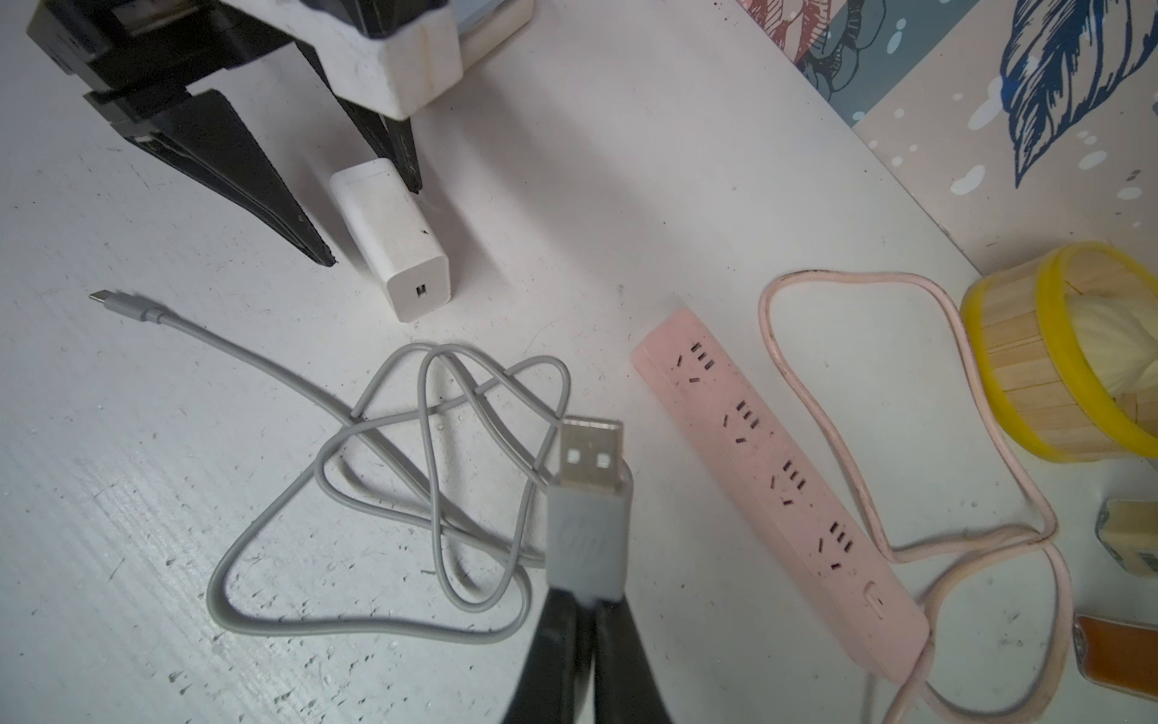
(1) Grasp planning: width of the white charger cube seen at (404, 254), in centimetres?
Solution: The physical width of the white charger cube seen at (404, 254) comes out to 3.3 cm.
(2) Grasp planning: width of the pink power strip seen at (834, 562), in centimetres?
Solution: The physical width of the pink power strip seen at (834, 562) comes out to 4.9 cm.
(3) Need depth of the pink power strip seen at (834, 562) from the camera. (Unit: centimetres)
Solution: From where the picture was taken, the pink power strip seen at (834, 562) is about 23.1 cm away.
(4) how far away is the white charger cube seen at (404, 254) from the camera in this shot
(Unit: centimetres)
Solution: The range from the camera to the white charger cube seen at (404, 254) is 18.8 cm.
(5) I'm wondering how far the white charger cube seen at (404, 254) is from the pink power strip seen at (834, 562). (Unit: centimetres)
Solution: Going straight from the pink power strip seen at (834, 562) to the white charger cube seen at (404, 254) covers 27.6 cm.
